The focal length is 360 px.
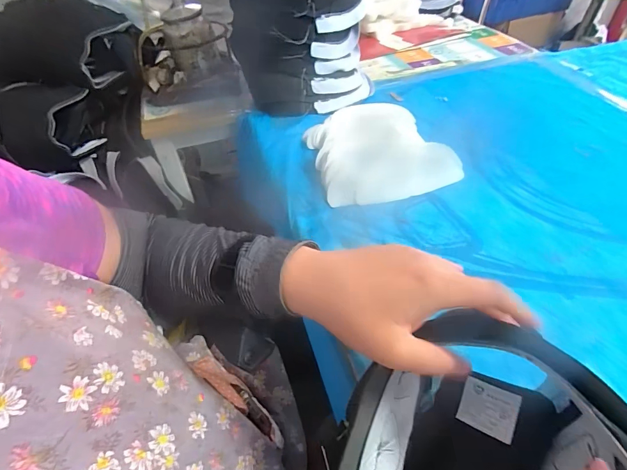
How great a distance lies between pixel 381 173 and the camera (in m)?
0.578

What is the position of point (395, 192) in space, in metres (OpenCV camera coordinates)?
(0.129, -0.067, 0.559)

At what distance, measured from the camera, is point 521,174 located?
0.585 metres

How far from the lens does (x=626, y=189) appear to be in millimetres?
571

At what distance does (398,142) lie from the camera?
2.001 ft

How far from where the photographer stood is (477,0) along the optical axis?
2.117 metres

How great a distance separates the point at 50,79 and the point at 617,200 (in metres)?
1.018

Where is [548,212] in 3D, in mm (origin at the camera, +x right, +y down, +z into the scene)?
(346, -33, 526)

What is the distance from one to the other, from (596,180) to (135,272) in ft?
2.246

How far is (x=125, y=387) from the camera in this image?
225mm

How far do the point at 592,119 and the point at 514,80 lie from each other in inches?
7.40

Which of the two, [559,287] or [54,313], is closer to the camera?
[54,313]

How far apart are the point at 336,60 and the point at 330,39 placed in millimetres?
48

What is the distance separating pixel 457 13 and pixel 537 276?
104.0 centimetres

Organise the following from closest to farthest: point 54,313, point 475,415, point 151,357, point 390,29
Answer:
1. point 54,313
2. point 151,357
3. point 475,415
4. point 390,29

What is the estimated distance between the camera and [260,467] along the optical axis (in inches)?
12.95

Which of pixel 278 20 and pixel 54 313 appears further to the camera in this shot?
pixel 278 20

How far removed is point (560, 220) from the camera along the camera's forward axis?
514mm

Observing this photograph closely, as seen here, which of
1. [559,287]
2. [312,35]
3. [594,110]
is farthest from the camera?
[594,110]

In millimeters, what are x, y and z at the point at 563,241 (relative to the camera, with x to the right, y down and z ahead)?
(342, 8, 488)

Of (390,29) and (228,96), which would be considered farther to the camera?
(390,29)

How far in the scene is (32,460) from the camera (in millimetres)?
173

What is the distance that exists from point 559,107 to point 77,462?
92.1 cm
